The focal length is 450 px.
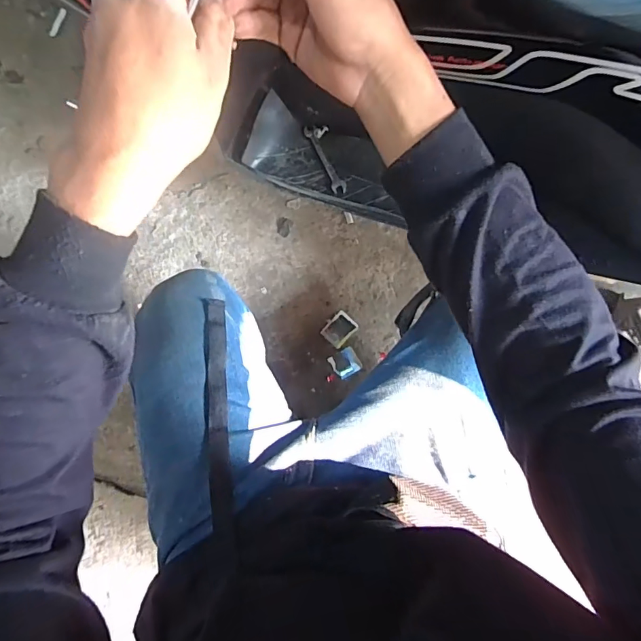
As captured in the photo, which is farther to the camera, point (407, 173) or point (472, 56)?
point (472, 56)

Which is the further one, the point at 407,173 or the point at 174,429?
the point at 174,429

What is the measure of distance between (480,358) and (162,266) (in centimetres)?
67.1

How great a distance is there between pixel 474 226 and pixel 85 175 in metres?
0.223

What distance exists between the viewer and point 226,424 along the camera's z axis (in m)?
0.546

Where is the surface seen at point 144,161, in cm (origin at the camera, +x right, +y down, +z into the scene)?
(-8.9, -8.1, 23.0)

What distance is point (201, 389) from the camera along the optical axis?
21.57 inches

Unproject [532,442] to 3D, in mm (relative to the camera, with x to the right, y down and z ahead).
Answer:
(150, 86, 320)

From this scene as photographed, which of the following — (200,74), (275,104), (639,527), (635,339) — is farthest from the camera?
(635,339)

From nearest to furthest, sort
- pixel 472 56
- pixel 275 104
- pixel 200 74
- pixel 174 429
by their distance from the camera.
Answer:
pixel 200 74, pixel 472 56, pixel 174 429, pixel 275 104

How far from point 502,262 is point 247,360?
0.388 metres

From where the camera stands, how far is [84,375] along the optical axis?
264 mm

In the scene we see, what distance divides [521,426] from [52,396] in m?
0.304

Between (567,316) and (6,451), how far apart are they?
335 mm

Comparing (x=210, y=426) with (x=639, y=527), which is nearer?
(x=639, y=527)

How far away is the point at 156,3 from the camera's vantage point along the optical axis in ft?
0.719

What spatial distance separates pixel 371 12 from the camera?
0.258 meters

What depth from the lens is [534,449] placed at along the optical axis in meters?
0.319

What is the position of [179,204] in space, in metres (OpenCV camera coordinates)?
(-0.268, -0.220, 0.860)

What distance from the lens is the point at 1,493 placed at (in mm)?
241

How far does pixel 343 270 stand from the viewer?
0.850m

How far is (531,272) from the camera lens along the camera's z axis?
0.952 feet

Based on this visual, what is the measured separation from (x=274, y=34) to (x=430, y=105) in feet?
0.376
